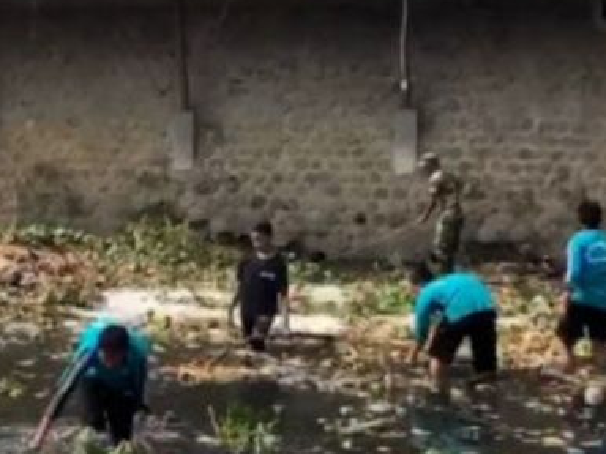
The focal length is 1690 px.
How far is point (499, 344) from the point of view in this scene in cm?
1616

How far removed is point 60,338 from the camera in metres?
17.0

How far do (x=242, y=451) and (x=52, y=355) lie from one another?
437 centimetres

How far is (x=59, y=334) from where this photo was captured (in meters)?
17.2

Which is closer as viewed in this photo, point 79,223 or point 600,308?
point 600,308

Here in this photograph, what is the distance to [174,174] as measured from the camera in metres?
22.1

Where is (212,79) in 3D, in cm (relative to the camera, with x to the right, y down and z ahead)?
(-118, -192, 2198)

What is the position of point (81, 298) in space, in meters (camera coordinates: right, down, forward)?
(-2.49, 0.81, 18.95)

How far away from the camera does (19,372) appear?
49.4 ft

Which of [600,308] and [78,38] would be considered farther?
[78,38]

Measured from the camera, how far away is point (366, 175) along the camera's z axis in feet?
70.7

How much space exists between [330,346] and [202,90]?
653 centimetres

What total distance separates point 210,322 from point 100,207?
5.33 metres

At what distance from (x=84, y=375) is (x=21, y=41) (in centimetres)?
1202

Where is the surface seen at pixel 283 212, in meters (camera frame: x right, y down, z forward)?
(-0.26, -0.19, 21.87)

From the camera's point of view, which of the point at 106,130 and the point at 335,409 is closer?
the point at 335,409

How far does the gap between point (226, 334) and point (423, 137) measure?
216 inches

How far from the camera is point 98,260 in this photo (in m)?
21.1

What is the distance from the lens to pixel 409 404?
13.8 meters

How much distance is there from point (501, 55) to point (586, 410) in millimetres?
8182

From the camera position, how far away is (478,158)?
21202 mm
